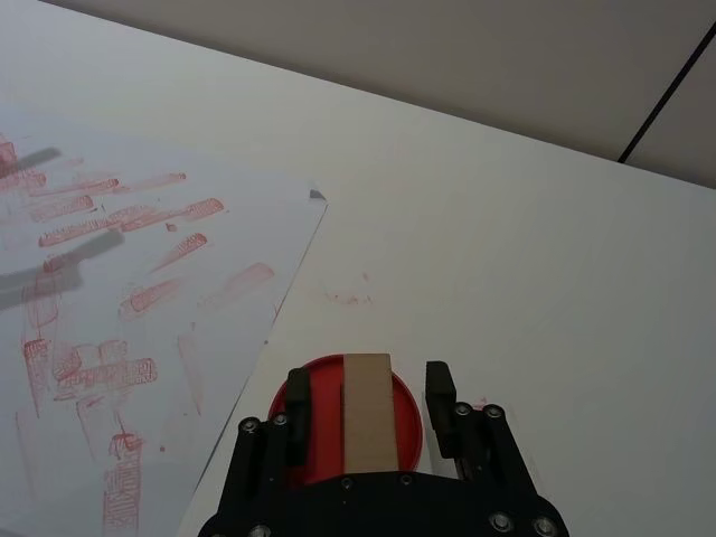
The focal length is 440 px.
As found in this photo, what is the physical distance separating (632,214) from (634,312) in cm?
8.1

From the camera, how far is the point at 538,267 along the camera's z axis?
10.46 inches

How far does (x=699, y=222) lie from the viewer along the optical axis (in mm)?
292

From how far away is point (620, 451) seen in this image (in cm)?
20.1

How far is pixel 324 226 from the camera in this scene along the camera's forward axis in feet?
0.90

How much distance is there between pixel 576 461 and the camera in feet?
0.65

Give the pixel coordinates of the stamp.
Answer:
(367, 410)

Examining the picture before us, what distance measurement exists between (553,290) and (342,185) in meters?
0.15

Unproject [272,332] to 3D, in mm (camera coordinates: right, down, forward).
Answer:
(-43, 33, 225)

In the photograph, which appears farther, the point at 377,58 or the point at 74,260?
the point at 377,58

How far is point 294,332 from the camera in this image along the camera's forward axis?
0.23 meters

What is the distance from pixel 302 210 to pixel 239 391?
12.2 centimetres

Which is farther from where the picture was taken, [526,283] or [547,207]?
[547,207]

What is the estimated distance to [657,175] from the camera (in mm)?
317

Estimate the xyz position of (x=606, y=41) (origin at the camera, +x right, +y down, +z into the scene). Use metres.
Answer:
(0.162, -0.147, 0.282)

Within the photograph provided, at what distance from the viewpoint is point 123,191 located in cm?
27.6

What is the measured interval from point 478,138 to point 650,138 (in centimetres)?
12.4

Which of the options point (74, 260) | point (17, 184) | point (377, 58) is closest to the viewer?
point (74, 260)
